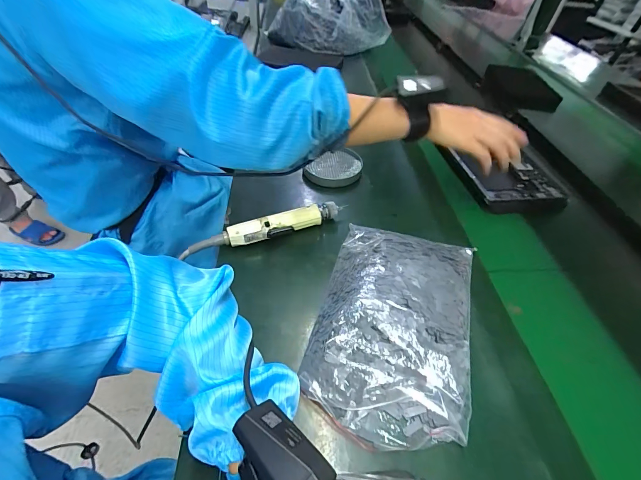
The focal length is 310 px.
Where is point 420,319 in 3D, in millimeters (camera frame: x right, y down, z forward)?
(119, 94, 373)

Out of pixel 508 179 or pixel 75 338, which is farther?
pixel 508 179

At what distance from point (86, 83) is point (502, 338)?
0.607 meters

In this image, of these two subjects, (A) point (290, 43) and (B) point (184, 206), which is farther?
(A) point (290, 43)

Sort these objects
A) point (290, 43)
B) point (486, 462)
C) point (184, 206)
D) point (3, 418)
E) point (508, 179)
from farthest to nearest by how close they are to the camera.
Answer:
point (290, 43) → point (184, 206) → point (508, 179) → point (486, 462) → point (3, 418)

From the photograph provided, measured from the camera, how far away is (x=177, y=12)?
35.5 cm

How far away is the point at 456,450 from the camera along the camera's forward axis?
307 millimetres

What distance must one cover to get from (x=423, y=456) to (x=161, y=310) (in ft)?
0.913

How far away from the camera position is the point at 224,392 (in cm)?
24.1

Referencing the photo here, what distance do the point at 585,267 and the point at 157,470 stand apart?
81.6cm

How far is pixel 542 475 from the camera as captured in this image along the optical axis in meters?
0.298

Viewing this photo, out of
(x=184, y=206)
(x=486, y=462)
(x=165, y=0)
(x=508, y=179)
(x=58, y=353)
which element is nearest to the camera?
(x=58, y=353)

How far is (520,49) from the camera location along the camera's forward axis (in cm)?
141.5

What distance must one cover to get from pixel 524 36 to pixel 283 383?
169.4cm

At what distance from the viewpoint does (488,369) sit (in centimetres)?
36.4

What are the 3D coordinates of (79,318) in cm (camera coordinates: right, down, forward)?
(-16.7, 5.5, 21.9)

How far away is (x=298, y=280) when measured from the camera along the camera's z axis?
0.446m

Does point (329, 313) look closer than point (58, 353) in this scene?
No

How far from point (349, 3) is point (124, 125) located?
956 mm

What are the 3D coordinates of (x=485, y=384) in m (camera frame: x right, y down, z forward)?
(0.185, 0.161, 0.352)

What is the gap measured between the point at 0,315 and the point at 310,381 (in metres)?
0.251

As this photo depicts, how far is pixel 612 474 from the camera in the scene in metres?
0.467

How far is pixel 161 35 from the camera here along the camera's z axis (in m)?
0.351
